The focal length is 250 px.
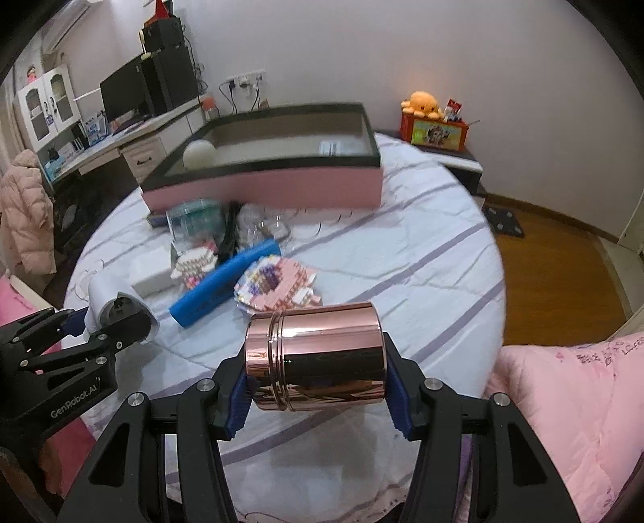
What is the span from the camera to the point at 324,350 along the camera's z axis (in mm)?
88

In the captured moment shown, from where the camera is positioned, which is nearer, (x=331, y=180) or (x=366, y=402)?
(x=366, y=402)

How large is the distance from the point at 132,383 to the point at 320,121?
44.4 cm

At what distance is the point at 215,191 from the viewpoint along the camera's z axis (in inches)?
9.37

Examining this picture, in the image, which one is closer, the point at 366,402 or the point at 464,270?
the point at 366,402

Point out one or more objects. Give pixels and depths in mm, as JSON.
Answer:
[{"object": "shiny rose-gold metal canister", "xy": [316, 358], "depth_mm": 87}, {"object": "blue foam cylinder", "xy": [223, 284], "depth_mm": 180}, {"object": "pink brick-built model", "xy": [278, 286], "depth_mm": 166}]

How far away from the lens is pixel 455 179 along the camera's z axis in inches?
10.86

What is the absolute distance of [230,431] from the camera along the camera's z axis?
6.2 centimetres

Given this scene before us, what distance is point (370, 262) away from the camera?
0.645 ft

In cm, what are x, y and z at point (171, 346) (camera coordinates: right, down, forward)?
(-11.2, 5.5, 16.1)

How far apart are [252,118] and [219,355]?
1.320ft

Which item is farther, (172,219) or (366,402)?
(172,219)

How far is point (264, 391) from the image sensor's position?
0.09 metres

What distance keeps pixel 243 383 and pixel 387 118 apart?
4.738ft

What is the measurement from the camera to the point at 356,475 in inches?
4.08

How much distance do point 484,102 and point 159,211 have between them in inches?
61.27

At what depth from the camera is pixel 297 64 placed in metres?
0.94

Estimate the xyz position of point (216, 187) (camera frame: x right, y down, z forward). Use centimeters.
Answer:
(-10.6, -9.3, 23.5)
